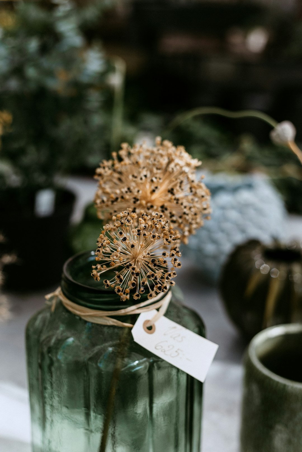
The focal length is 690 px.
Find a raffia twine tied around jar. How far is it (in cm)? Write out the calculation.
Location: (108, 315)
Opposite edges: (51, 308), (165, 311)
Size in pixels = √((165 - 51)² + (311 - 308)²) = 114 px
Real size ≈ 9.4 cm
Depth = focal length · real size / size in pixels = 690 · 9.4 / 114 = 56.9 cm
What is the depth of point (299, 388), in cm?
64.1
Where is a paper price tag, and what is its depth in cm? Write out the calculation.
Location: (176, 344)
Opposite edges: (135, 323), (210, 363)
Size in pixels = √((210 - 135)² + (363 - 323)²) = 85 px
Real size ≈ 7.0 cm
Depth = focal length · real size / size in pixels = 690 · 7.0 / 85 = 56.8 cm
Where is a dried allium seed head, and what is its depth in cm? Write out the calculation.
Location: (153, 185)
Opposite edges: (96, 169), (209, 200)
Size in pixels = √((209 - 96)² + (200 - 169)²) = 117 px
Real size ≈ 10.0 cm
Depth = focal length · real size / size in pixels = 690 · 10.0 / 117 = 59.0 cm
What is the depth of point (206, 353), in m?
0.571
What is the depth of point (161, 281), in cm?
53.4
